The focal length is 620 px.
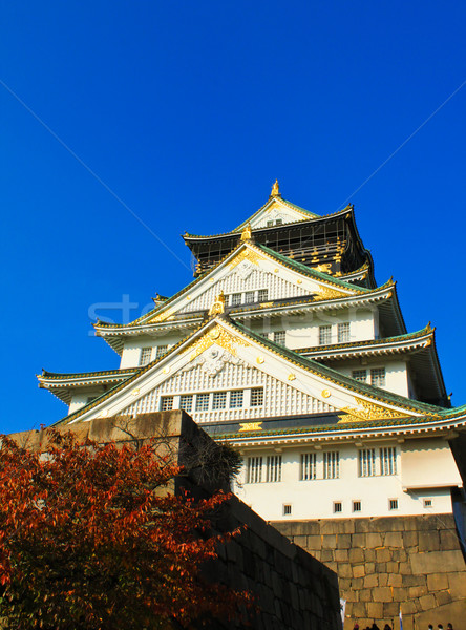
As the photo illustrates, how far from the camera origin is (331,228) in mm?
42375

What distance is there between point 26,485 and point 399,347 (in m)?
22.4

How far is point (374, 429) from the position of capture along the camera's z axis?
70.6 feet

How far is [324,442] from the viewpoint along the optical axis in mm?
22297

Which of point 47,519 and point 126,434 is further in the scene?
point 126,434

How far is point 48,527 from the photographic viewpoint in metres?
7.40

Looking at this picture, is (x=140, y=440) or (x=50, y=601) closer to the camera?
(x=50, y=601)

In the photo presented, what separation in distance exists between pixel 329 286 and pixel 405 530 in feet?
49.7

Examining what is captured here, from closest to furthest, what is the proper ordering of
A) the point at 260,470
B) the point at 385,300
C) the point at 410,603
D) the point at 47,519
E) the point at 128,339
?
the point at 47,519
the point at 410,603
the point at 260,470
the point at 385,300
the point at 128,339

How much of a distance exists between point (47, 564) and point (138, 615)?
1256 millimetres

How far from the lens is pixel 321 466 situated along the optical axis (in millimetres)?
22609

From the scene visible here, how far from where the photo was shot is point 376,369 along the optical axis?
2919cm

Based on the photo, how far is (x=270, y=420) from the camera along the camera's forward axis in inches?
928

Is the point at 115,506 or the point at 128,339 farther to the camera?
the point at 128,339

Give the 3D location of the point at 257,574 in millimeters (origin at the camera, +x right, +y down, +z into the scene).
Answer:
(458, 4819, 11586)

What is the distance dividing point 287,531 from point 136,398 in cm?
788

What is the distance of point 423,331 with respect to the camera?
27.2 meters

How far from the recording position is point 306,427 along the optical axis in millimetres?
22328

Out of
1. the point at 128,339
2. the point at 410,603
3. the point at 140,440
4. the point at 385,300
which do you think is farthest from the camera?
the point at 128,339

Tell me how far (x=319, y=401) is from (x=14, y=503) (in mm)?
16982

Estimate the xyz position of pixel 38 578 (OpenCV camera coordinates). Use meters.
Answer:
(-2.33, 3.15, 7.48)

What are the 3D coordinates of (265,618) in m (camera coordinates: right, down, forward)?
(0.58, 5.55, 11.40)

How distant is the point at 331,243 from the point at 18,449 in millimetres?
35434
